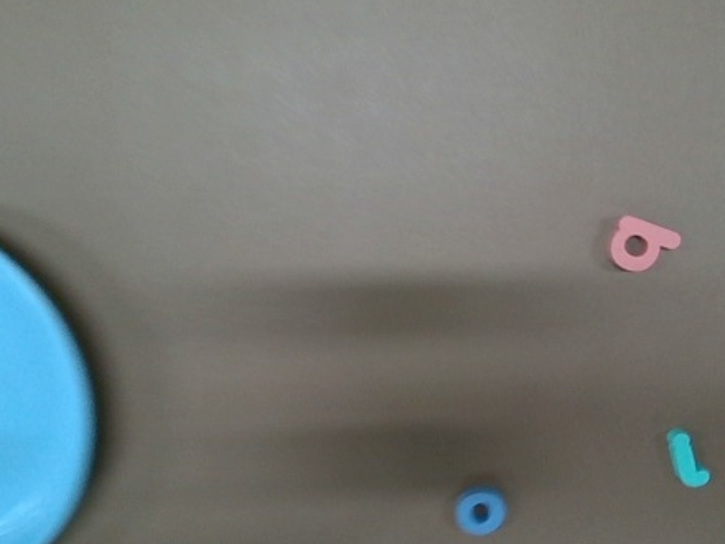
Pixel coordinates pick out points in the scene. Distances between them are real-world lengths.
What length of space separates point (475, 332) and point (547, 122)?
0.350 ft

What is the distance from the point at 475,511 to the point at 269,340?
139mm

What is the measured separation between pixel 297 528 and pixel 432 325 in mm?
129

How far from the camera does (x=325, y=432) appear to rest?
1.064 feet

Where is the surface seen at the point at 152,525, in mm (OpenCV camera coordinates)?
(-109, 132, 333)

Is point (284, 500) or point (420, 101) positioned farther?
point (284, 500)

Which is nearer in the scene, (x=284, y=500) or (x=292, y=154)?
(x=292, y=154)

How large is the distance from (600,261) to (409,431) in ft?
0.423

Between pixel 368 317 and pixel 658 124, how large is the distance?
0.552 feet

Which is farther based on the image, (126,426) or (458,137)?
(126,426)

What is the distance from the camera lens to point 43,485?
1.043 ft

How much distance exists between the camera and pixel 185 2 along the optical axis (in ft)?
0.992

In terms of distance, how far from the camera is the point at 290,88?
0.305m

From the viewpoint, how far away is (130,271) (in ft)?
1.042

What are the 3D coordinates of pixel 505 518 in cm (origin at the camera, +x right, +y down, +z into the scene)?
(7.6, 13.1, 32.7)

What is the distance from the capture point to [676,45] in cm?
29.4

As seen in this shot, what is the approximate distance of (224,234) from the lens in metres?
0.314

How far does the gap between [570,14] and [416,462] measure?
230 millimetres

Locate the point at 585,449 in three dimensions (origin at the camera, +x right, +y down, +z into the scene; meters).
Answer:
(0.117, 0.093, 0.321)

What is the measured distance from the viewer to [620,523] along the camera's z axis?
1.065 ft

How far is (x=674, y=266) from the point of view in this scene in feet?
1.008
